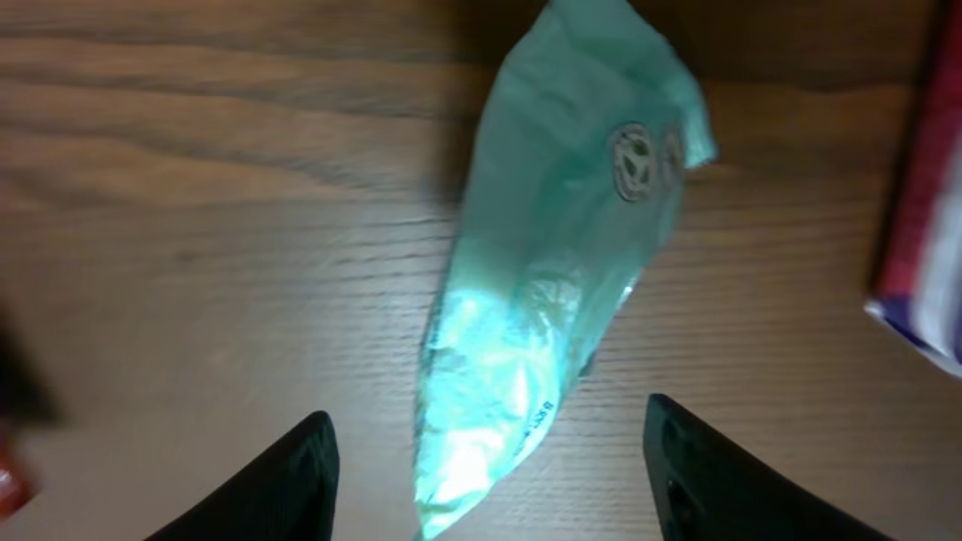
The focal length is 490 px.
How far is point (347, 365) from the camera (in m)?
0.163
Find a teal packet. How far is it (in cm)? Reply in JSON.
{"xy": [592, 132], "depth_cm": 9.1}
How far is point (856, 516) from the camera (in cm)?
17.5
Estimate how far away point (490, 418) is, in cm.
10.9
